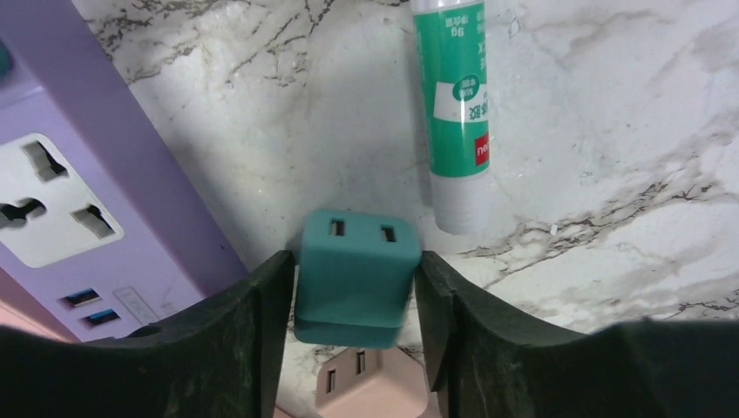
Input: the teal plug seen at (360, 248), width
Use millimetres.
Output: 38mm.
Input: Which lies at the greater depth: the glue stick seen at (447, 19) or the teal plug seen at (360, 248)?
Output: The teal plug.
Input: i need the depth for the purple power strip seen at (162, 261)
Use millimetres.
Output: 113mm.
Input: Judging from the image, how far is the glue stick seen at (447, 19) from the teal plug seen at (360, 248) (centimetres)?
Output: 7.1cm.
